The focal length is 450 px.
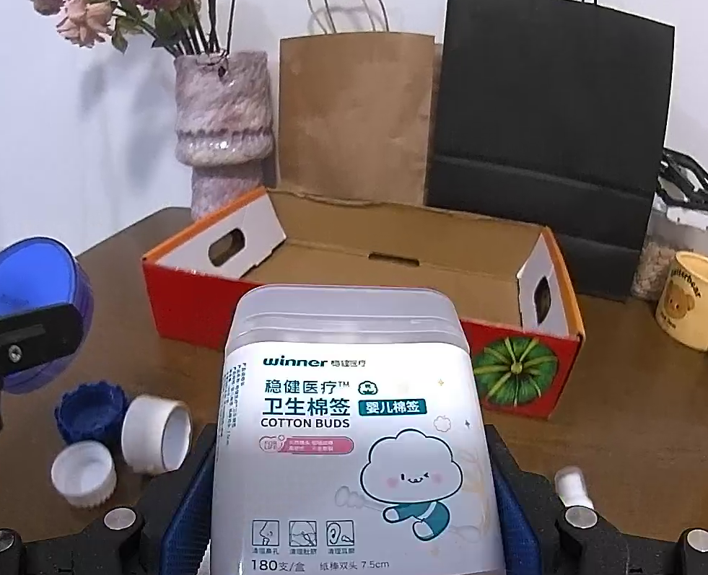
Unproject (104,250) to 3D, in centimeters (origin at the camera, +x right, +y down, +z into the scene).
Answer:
(-32.8, -5.2, 51.8)

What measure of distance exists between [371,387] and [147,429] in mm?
168

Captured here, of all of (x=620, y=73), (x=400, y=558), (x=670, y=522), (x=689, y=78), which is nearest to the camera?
(x=400, y=558)

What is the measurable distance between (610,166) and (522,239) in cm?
12.9

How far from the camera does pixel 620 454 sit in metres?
0.247

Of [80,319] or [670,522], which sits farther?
[670,522]

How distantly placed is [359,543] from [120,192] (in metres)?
0.817

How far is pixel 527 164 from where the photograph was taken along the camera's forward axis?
16.85 inches

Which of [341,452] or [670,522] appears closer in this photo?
[341,452]

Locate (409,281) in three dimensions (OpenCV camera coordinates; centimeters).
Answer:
(5.8, -0.7, 45.9)

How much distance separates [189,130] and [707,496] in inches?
24.63

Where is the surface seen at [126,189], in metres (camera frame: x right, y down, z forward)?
(-0.413, -0.184, 0.721)

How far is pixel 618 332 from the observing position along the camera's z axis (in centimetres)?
38.9

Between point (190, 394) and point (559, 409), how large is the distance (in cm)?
26.6

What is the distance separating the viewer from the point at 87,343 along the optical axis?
1.104 ft

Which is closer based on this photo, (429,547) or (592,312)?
(429,547)

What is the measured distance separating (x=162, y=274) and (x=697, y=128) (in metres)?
0.641

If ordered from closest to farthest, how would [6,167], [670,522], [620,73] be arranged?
[670,522] → [620,73] → [6,167]

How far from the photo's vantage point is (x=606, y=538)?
0.200 feet

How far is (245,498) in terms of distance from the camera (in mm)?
77

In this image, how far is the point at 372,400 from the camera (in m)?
0.093

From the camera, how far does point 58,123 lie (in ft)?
2.296

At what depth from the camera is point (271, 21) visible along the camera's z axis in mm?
530
